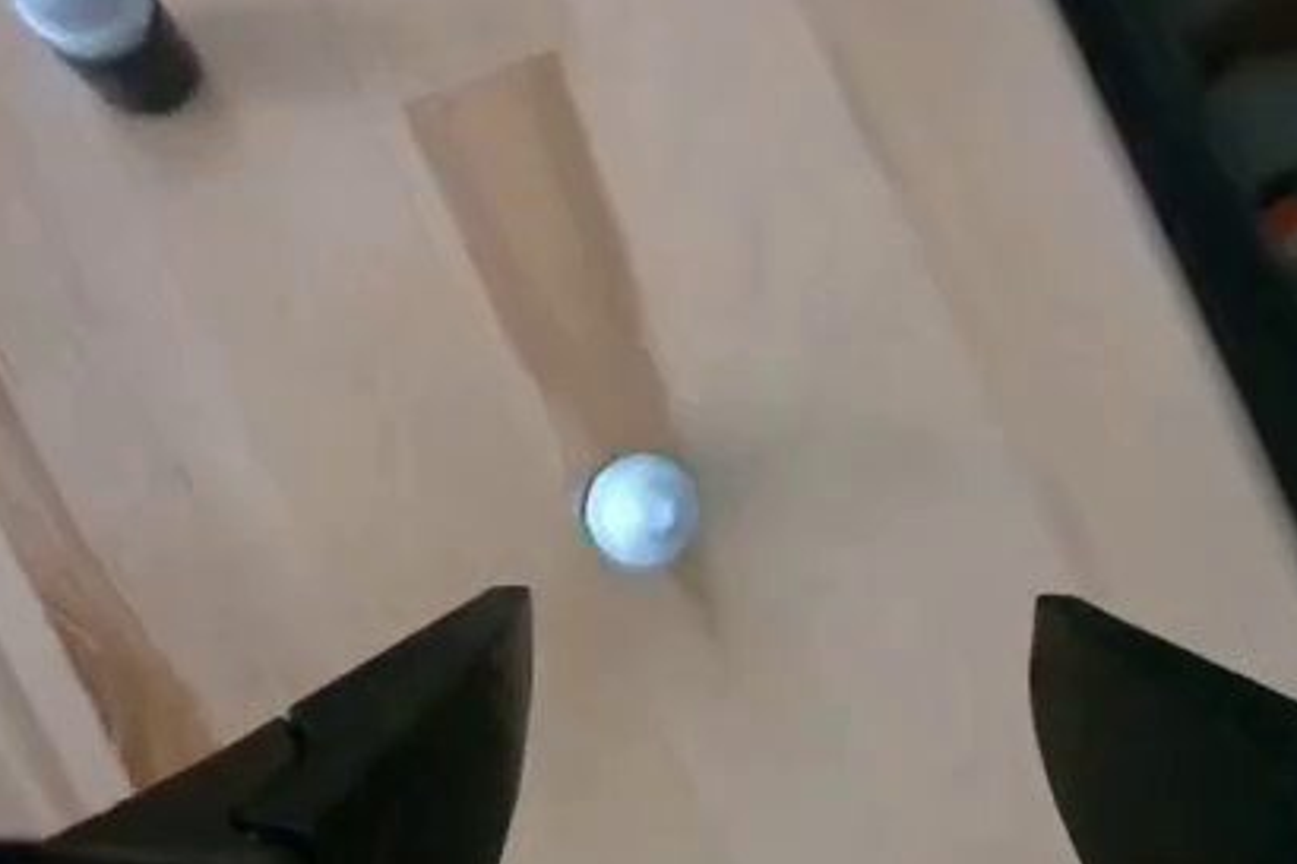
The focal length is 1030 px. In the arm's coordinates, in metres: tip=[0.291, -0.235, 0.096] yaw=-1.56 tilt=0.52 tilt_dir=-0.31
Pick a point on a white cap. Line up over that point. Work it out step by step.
White cap: at (640, 511)
Spot straight below the gripper: (679, 634)
Error right in the image ≈ -0.013 m
Error up in the image ≈ 0.020 m
Image right, in the arm's axes = (cos(yaw), sin(yaw)) = (cos(-1.56), sin(-1.56)) = (0.011, -1.000)
Image up, in the arm's axes = (-sin(yaw), cos(yaw)) = (1.000, 0.011)
Move = error right · image right + error up · image up = -0.013 · (0.011, -1.000) + 0.020 · (1.000, 0.011) = (0.020, 0.013) m
Target = tip + move = (0.291, -0.235) + (0.020, 0.013) = (0.311, -0.222) m
Length of the move = √(0.020² + 0.013²) = 0.024 m
Lined up to begin with (within 0.02 m)? 0.024 ≥ 0.02, so no
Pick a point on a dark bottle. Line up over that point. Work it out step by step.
Dark bottle: at (93, 14)
Spot straight below the gripper: (679, 634)
Error right in the image ≈ -0.094 m
Error up in the image ≈ 0.091 m
Image right, in the arm's axes = (cos(yaw), sin(yaw)) = (cos(-1.56), sin(-1.56)) = (0.011, -1.000)
Image up, in the arm's axes = (-sin(yaw), cos(yaw)) = (1.000, 0.011)
Move = error right · image right + error up · image up = -0.094 · (0.011, -1.000) + 0.091 · (1.000, 0.011) = (0.090, 0.095) m
Target = tip + move = (0.291, -0.235) + (0.090, 0.095) = (0.381, -0.140) m
Length of the move = √(0.090² + 0.095²) = 0.131 m
Lined up to begin with (within 0.02 m)? 0.131 ≥ 0.02, so no
